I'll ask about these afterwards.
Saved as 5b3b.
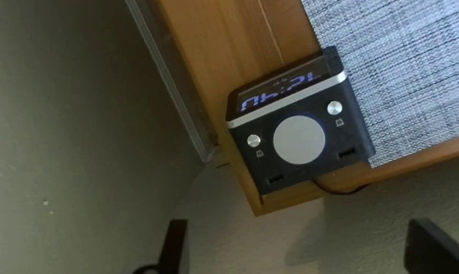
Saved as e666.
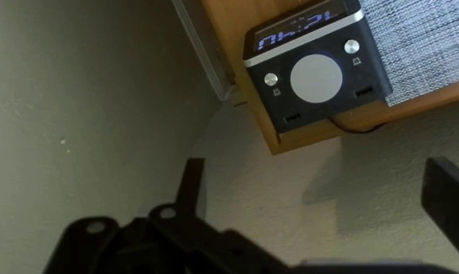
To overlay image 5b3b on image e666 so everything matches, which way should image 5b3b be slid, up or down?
up
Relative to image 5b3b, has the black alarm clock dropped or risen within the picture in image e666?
risen
